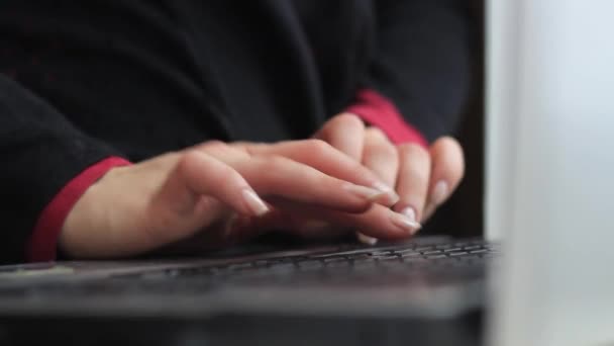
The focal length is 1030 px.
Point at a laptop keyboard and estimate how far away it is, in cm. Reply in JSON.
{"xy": [346, 267], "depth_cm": 44.0}
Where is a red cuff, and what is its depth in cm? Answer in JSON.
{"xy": [62, 209], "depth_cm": 55.8}
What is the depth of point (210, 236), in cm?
58.5
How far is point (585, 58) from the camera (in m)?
0.37
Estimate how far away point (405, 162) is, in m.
0.63
